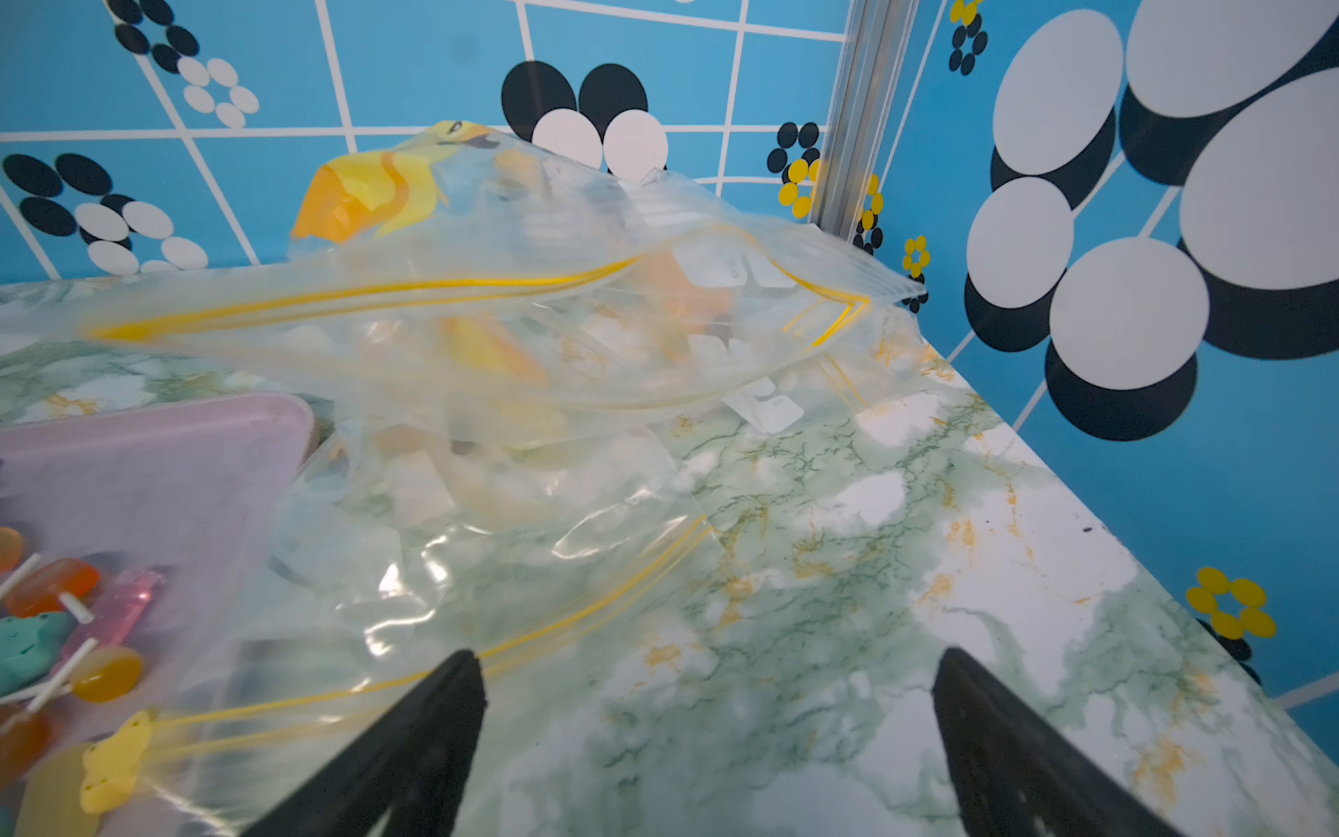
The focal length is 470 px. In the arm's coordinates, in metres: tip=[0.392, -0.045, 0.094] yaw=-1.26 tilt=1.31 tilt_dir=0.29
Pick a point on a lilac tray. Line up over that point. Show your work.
Lilac tray: at (202, 460)
Spot straight below the gripper: (679, 782)
Offset right in the image ≈ -0.223 m
Offset up in the image ≈ 0.105 m
Image right, in the arm's axes = (cos(yaw), sin(yaw)) = (cos(-1.26), sin(-1.26)) = (0.306, -0.952)
Image up, in the arm's axes = (-sin(yaw), cos(yaw)) = (0.952, 0.306)
Move = offset right × image right + offset up × image up = -0.223 × (0.306, -0.952) + 0.105 × (0.952, 0.306) = (0.032, 0.244) m
Goal = tip + move = (0.392, -0.045) + (0.032, 0.244) = (0.424, 0.199) m
Distance to move = √(0.032² + 0.244²) = 0.246 m
Lined up already (within 0.02 m)? 0.246 ≥ 0.02, so no
